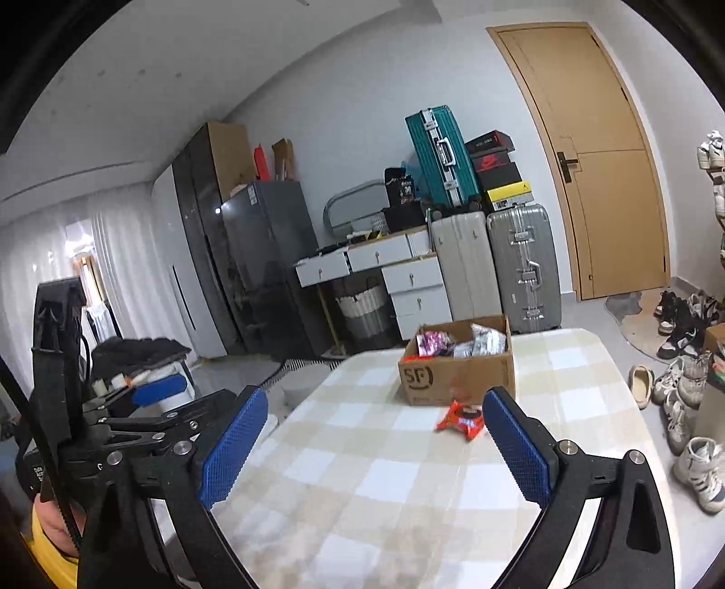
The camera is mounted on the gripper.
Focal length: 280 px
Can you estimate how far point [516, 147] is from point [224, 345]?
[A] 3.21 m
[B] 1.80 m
A
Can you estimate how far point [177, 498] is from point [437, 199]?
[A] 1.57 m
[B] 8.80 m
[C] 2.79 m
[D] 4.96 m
A
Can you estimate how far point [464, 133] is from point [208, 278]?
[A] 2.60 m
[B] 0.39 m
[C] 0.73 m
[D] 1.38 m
A
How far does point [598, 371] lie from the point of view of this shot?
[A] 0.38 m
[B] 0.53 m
A
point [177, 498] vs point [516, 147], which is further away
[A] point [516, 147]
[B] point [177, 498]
A
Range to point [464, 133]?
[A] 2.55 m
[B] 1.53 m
B
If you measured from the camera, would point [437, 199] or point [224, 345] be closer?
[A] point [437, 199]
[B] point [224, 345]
A
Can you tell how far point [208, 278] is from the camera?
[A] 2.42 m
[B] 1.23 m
A
